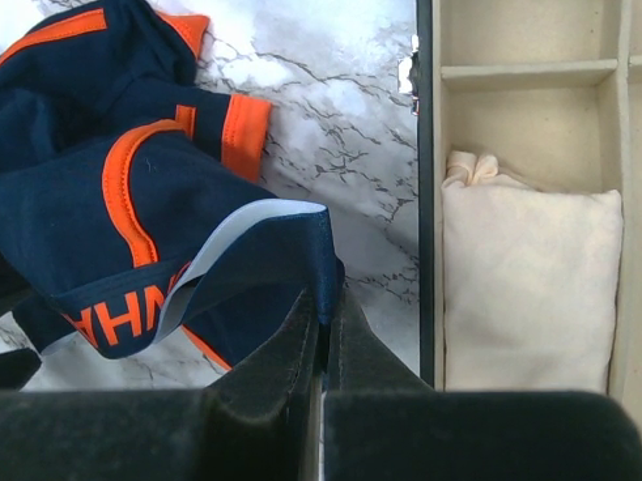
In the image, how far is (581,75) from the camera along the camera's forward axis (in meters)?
0.167

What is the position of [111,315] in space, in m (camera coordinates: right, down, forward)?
(-0.071, 0.026, 0.180)

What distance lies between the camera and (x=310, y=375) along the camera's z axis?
0.088 metres

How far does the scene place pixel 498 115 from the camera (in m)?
0.209

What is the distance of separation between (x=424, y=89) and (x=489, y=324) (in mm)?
85

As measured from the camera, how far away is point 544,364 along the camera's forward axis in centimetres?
17.4

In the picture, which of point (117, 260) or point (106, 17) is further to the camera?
point (106, 17)

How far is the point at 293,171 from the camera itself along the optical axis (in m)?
0.248

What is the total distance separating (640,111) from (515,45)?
0.180 feet

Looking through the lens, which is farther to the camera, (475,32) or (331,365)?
(475,32)

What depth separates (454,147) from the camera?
216mm

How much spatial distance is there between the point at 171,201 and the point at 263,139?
0.075 m

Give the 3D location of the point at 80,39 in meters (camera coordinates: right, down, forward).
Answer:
(-0.109, -0.091, 0.236)

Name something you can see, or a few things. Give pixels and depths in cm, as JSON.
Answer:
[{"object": "cream rolled cloth", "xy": [534, 271], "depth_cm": 17.0}, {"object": "underwear", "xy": [88, 198], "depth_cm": 18.6}]

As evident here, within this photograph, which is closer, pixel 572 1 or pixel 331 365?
pixel 331 365

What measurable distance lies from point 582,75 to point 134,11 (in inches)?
7.59

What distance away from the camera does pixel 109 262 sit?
0.606 feet

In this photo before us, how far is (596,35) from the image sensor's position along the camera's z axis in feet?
0.630
